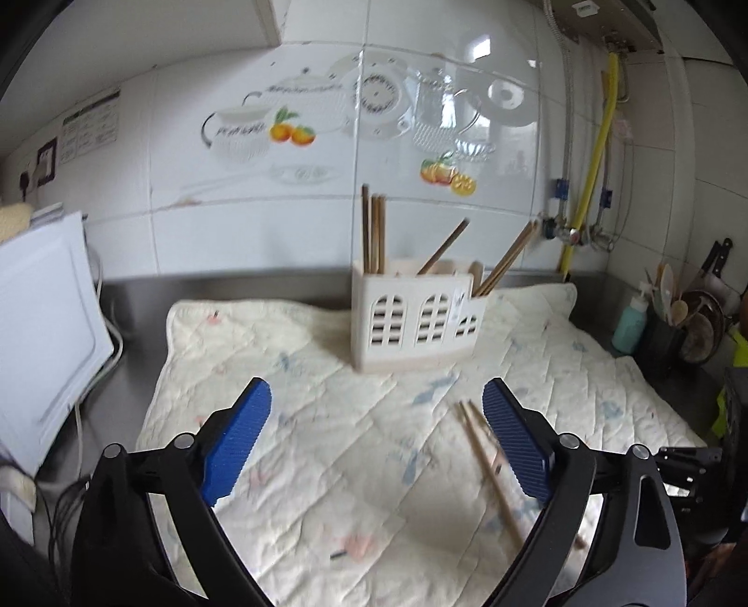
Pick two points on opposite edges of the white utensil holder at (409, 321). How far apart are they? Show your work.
Physical span ≈ 15.2 cm
Opposite edges: (419, 261), (419, 368)
Apparent span = 368 - 261 = 107 px
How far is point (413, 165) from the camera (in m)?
0.398
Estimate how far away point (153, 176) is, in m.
0.310
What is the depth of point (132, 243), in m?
0.341
